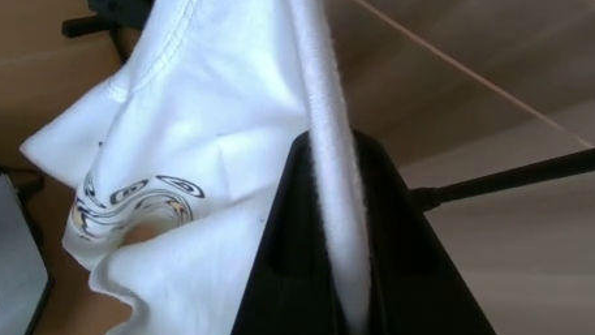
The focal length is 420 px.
### In the actual world, point (573, 299) is how far from point (1, 136), in metres? A rough figure will do.
1.22 meters.

### Depth reading at point (43, 213), in metres? A rough figure will do.
1.01 meters.

### Compare point (56, 106) with point (590, 201): which one is closer to the camera?
Point (590, 201).

### depth of point (51, 22)
Report lengths in metres. A rough figure will do.
1.06 meters.

### What's the depth to point (1, 136), in metres? A rough figure will do.
0.97 meters.

### Estimate the camera's range to point (551, 233). Report lengths in metres. A rough figure will do.
0.67 meters.

